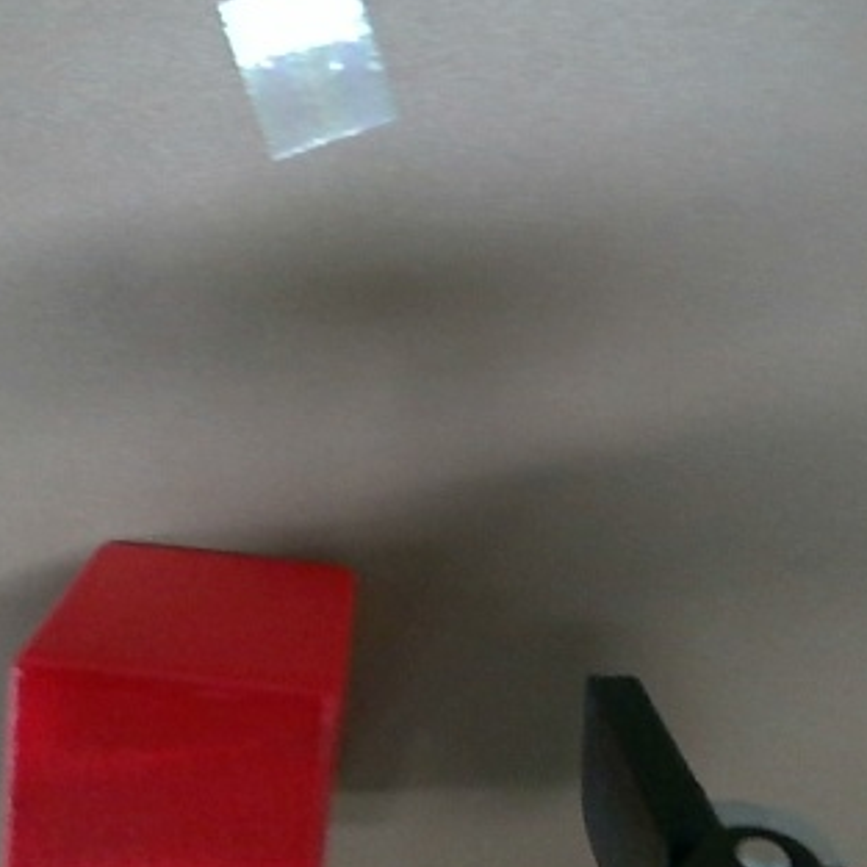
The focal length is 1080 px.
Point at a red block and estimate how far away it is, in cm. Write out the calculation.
Pixel: (178, 685)
Opposite edges: (10, 739), (333, 766)
Apparent span = √((333 - 10)² + (766 - 739)²) = 324 px
True span ≈ 4.9 cm
Distance from the camera = focal length × true span / apparent span = 1080 × 4.9 / 324 = 16.3 cm
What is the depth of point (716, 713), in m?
0.204
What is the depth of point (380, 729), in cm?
20.8
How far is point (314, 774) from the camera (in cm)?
16.1
